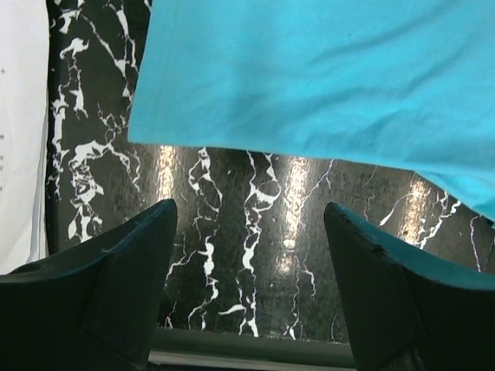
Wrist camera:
[request] Which direction, left or right, aligns the end effector with the turquoise t-shirt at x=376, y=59?
[reply] right
[request] how far forward along the gripper's axis is the turquoise t-shirt relative to the finger tips
[millimeters] Digits only.
[reply] 143
